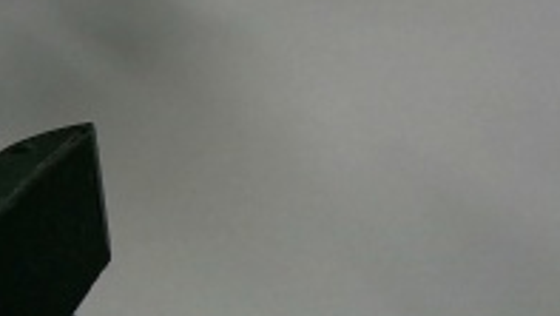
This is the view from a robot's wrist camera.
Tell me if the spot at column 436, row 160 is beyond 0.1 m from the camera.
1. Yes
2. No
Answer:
1
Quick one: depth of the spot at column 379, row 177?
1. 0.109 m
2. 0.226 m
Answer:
2
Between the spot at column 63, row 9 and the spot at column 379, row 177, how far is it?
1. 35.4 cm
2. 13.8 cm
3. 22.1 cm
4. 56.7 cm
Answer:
3
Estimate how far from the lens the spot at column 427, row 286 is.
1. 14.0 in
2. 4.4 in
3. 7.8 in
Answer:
3
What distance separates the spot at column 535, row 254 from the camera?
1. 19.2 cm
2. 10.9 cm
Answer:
1
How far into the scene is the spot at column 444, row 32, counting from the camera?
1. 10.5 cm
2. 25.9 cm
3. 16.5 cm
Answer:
2
